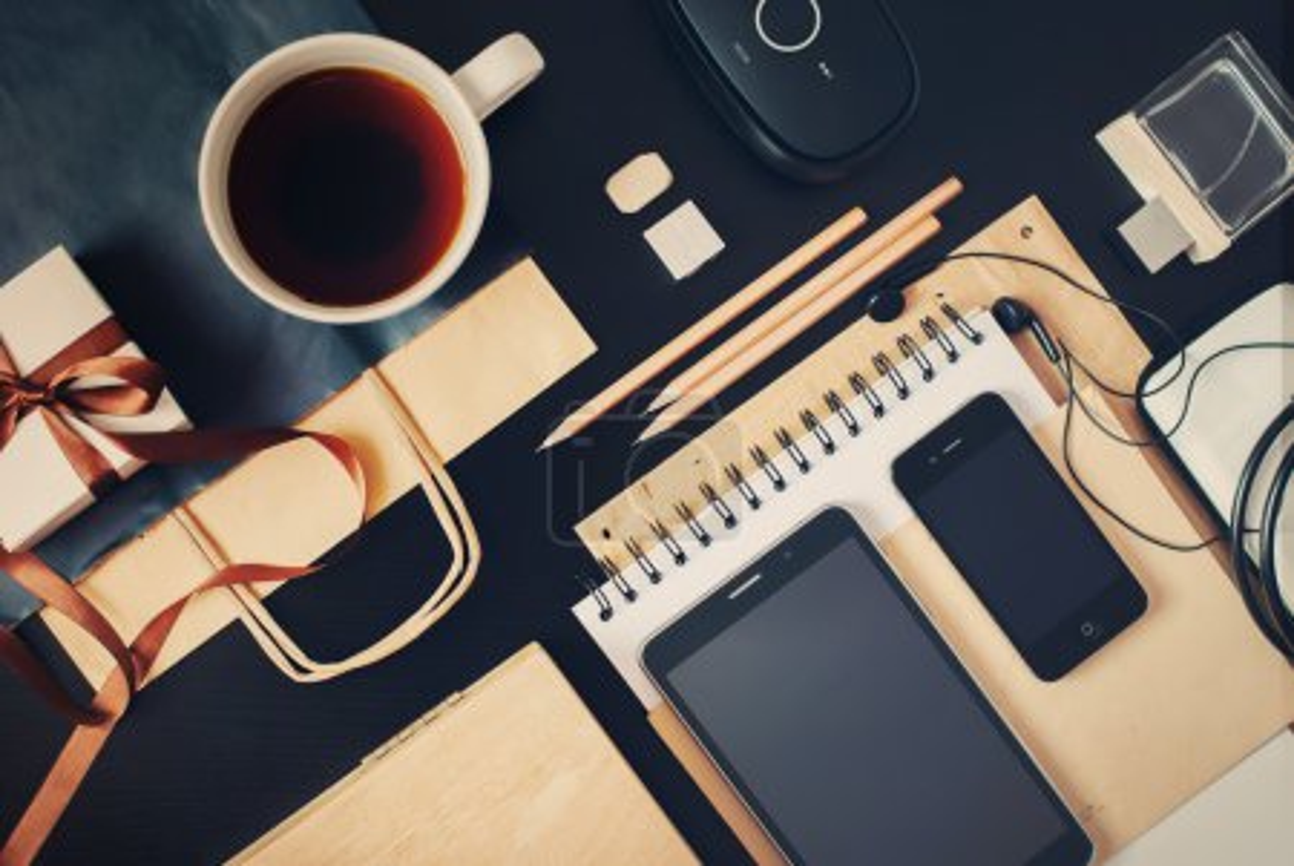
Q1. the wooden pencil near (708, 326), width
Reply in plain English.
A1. Probably around 0.8 centimeters.

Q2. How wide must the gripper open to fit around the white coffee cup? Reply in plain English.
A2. My estimate is 10.6 centimeters.

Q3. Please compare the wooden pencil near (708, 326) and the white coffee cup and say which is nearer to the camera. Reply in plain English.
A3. That would be the white coffee cup.

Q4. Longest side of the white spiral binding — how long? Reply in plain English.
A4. Looks like 20.1 centimeters.

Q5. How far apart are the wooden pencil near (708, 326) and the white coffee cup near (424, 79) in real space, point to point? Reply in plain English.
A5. Close to 18.0 centimeters.

